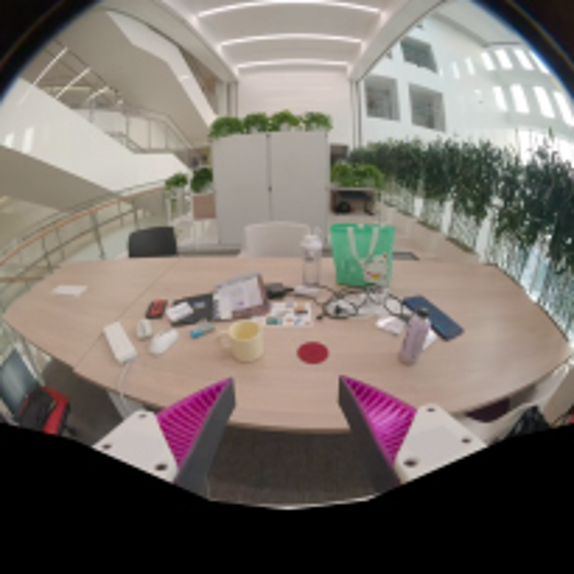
The estimated depth of the oval light-wood table at pixel column 144, row 382 from the camera is 1.8 feet.
The direct distance between the red coaster at pixel column 312, row 351 and the spot at column 348, row 172 works out to 9.7 feet.
The z-distance from the camera to the red coaster at pixel column 312, row 351 is 2.3 feet.
In this image, the depth of the white remote-like slab at pixel column 121, row 340 is roughly 2.2 feet.
The spot at column 203, row 161 appears at a camera distance of 21.1 feet.
The z-distance from the camera to the spot at column 320, row 138 is 8.9 feet.
From the viewpoint of this photo, the spot at column 348, row 172 is 9.7 feet away.
The distance from the camera to the spot at column 217, row 203 is 10.3 feet.
